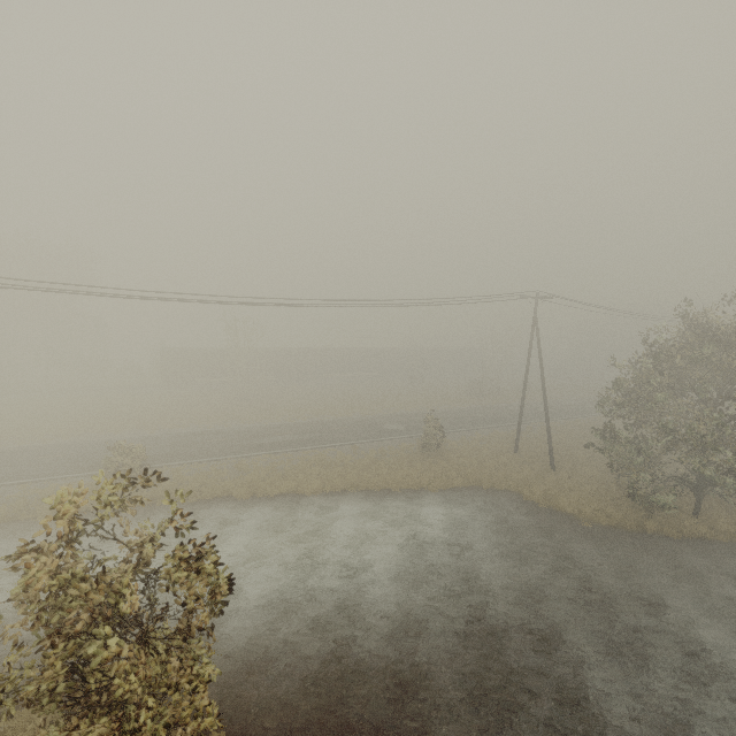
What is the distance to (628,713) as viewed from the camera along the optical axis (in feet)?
32.1

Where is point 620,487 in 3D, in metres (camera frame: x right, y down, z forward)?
(15.18, 7.16, 22.12)

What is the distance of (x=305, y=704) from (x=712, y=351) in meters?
20.2

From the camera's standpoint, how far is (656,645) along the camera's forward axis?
11.9 metres

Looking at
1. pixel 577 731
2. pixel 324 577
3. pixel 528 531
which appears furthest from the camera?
pixel 528 531

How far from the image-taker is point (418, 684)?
1035 cm

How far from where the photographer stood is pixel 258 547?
16562mm

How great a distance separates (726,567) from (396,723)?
53.1 feet

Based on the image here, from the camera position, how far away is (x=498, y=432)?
1265 inches

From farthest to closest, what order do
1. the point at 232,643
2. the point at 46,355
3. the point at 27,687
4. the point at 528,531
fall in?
the point at 46,355
the point at 528,531
the point at 232,643
the point at 27,687

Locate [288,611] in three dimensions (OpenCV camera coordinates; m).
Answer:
(-2.80, 8.51, 12.88)

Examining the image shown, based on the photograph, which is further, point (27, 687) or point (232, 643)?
point (232, 643)

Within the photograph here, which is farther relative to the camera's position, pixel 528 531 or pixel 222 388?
pixel 222 388

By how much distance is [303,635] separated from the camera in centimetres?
1189

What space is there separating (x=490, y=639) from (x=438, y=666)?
6.90 feet

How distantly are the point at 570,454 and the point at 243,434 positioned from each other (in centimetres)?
2561

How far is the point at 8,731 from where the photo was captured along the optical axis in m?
8.45

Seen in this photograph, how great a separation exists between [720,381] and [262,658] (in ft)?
70.5
